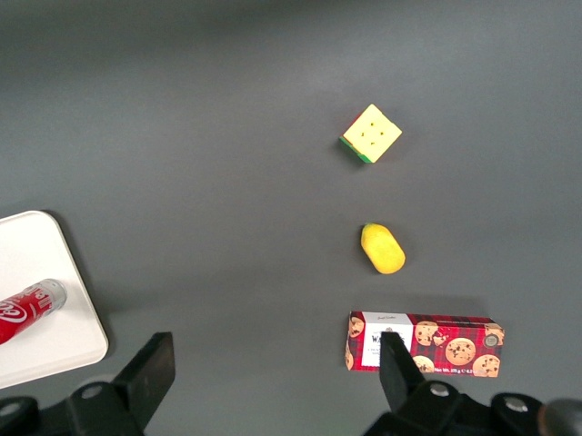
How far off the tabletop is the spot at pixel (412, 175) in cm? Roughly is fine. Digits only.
0
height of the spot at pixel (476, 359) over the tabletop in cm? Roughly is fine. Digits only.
4
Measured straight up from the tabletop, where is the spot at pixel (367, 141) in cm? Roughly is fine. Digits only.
6
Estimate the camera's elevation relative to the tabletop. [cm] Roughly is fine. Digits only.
53
